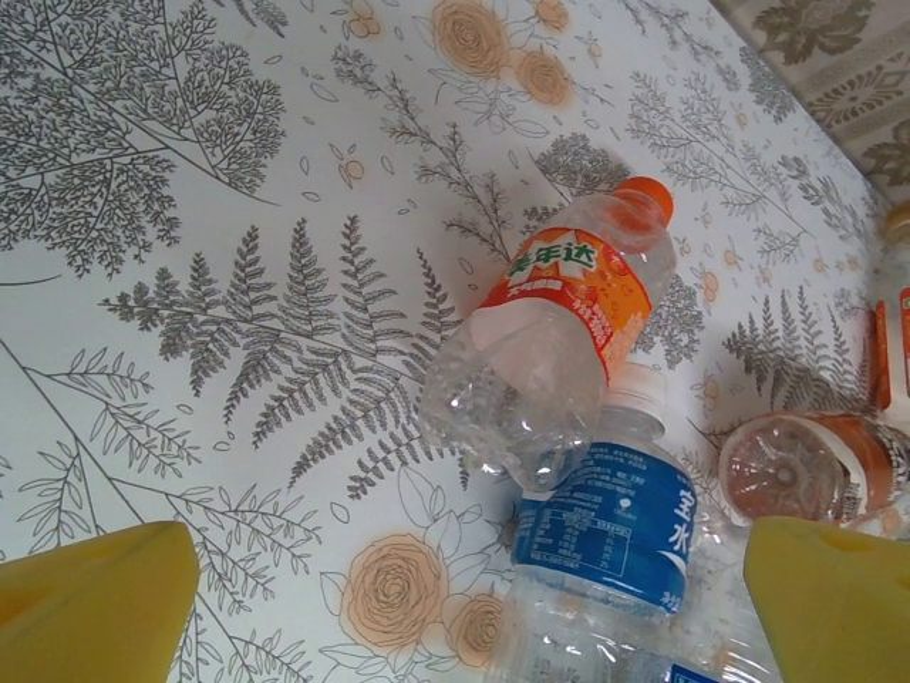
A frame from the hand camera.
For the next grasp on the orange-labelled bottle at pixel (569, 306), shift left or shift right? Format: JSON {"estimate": "right"}
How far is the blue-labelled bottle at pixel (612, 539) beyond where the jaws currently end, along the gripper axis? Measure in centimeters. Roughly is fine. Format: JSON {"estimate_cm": 6}
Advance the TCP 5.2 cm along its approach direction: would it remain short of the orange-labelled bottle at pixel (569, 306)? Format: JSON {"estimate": true}
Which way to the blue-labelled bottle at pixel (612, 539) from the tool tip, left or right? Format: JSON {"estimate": "right"}
